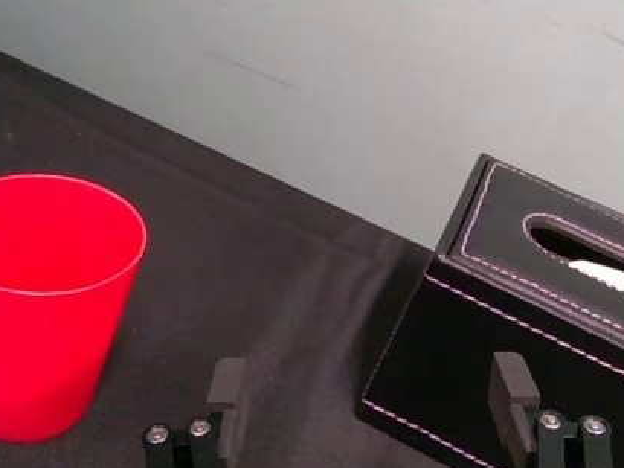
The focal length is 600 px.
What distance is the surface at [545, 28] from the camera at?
58.7 centimeters
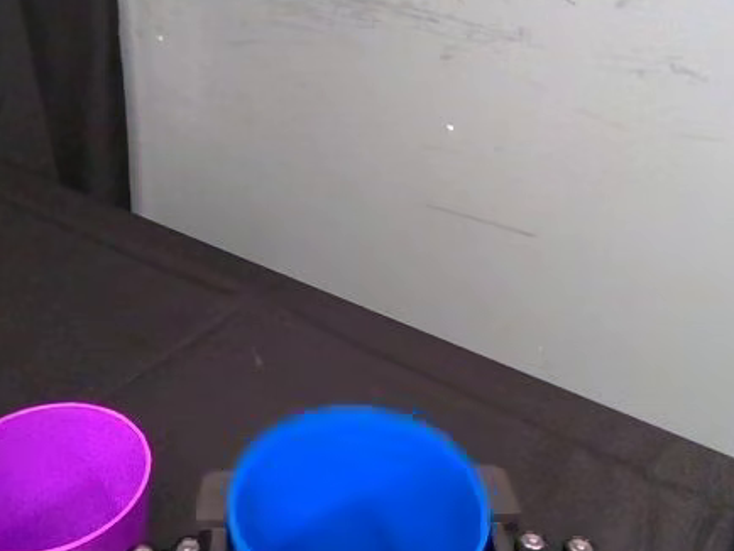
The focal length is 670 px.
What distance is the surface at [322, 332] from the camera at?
42.2 centimeters
